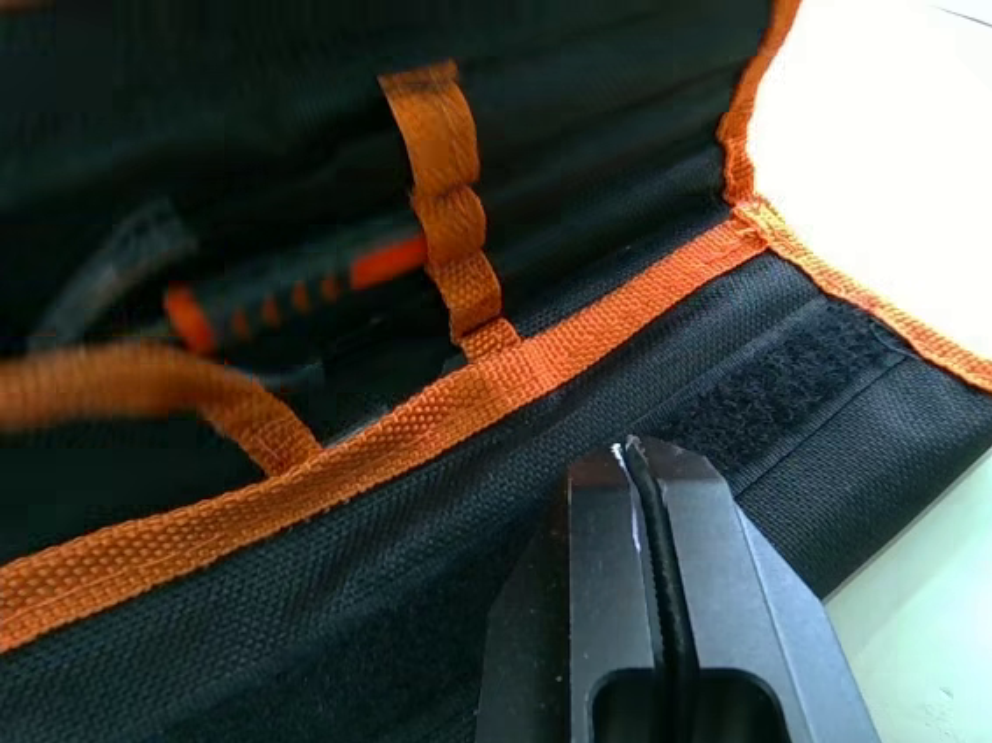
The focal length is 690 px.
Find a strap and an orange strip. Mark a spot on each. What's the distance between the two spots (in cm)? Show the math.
Strap: pixel (430, 109), depth ≈ 8.8 cm
Orange strip: pixel (83, 577), depth ≈ 8.6 cm
Offset in the image plane ≈ 7.4 cm
Depth offset = 8.8 − 8.6 = 0.2 cm
Straight-line distance = √(offset in the image plane² + depth offset²) = √(7.4² + 0.2²) = 7.4 cm
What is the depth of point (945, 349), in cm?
12.2
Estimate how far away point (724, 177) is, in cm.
13.7
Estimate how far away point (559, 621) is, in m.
0.063
